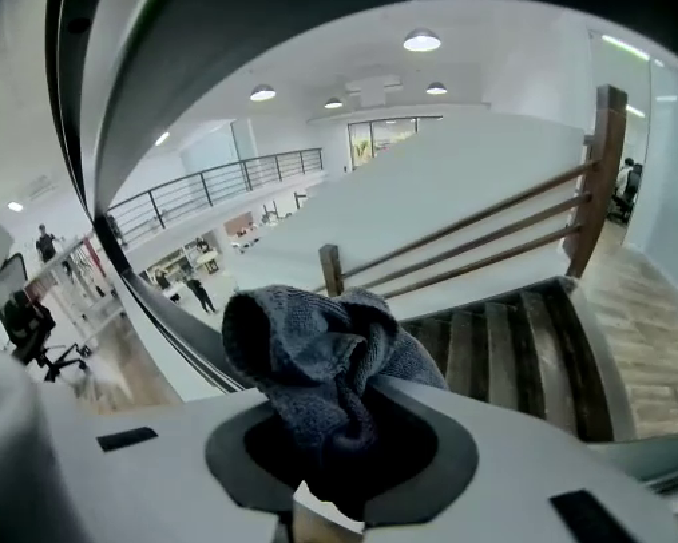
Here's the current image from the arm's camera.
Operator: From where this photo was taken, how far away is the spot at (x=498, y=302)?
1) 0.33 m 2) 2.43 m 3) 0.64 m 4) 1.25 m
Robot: 4
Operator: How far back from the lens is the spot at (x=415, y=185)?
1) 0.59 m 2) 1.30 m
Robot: 2
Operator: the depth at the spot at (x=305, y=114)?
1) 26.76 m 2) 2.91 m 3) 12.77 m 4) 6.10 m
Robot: 4
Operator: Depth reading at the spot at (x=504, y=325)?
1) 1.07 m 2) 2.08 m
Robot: 1
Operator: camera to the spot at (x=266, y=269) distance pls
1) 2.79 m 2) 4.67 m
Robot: 1
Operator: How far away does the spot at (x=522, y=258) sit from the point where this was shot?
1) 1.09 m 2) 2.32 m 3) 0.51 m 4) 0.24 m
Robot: 1
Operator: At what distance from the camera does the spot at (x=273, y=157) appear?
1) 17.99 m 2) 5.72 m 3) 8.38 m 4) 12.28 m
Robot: 2
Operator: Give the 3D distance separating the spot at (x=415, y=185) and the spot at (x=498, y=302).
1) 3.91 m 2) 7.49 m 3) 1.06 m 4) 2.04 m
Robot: 3
